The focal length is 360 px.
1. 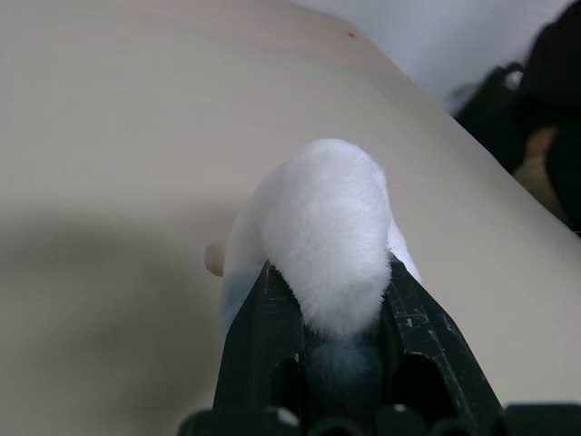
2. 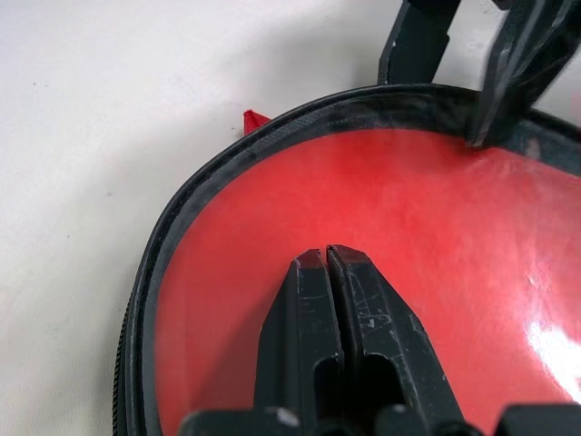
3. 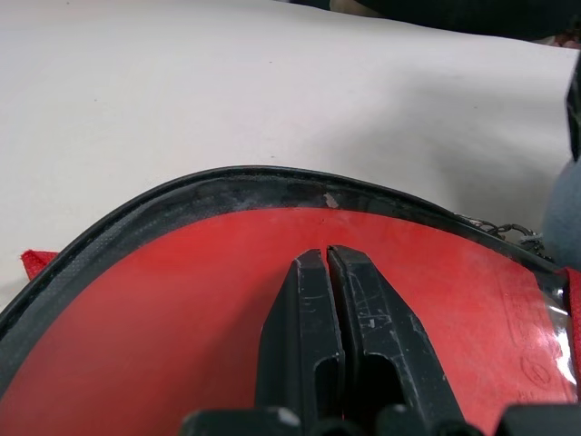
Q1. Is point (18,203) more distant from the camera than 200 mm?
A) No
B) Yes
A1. A) No

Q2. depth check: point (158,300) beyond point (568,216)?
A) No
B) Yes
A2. A) No

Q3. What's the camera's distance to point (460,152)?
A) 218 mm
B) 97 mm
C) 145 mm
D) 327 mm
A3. A) 218 mm

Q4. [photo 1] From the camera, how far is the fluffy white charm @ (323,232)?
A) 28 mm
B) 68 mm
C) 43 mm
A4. B) 68 mm

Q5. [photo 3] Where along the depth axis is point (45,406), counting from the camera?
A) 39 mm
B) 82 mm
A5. B) 82 mm

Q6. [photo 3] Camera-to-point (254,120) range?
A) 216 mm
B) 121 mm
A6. A) 216 mm

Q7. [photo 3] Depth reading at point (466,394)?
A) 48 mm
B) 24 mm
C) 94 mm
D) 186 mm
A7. C) 94 mm

